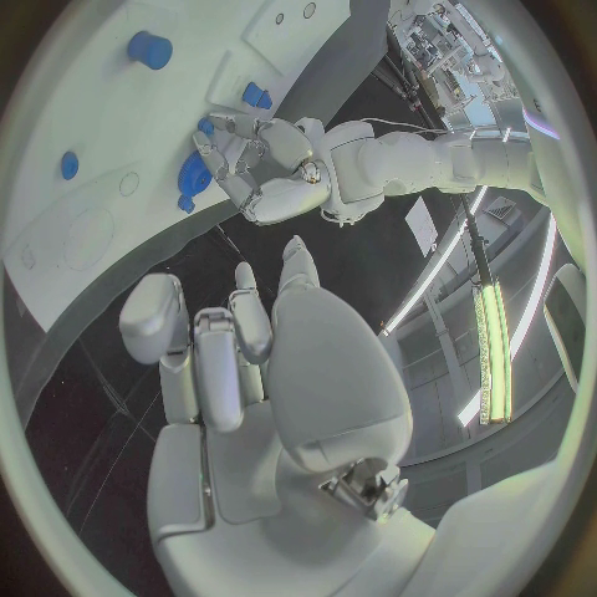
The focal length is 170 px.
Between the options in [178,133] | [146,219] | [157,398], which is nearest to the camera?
[178,133]

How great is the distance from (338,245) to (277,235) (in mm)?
373

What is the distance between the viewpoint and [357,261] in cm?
101.3

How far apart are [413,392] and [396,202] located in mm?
2652

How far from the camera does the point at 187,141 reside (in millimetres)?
143

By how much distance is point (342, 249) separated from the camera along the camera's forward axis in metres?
0.997

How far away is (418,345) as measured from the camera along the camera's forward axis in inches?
101.17

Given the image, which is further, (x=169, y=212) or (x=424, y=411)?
(x=424, y=411)

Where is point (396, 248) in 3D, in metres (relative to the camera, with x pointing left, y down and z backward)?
(-0.694, -0.269, -0.993)

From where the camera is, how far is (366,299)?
1061 mm

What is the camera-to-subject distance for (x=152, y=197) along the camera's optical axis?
151 millimetres

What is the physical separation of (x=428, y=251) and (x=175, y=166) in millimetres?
1439

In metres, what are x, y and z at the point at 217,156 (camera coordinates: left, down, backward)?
(0.081, -0.122, -0.147)

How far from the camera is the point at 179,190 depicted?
0.193m

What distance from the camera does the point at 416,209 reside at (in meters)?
0.936

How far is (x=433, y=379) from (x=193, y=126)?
3395 millimetres

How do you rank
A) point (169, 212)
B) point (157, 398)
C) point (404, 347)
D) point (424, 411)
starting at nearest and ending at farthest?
1. point (169, 212)
2. point (157, 398)
3. point (424, 411)
4. point (404, 347)

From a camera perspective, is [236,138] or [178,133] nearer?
[178,133]

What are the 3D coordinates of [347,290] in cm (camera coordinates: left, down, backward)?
(-35.2, -3.9, -105.0)

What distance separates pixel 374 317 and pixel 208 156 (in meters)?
1.177

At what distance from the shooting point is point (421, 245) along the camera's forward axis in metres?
0.991

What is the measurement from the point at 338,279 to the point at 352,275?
0.303 feet
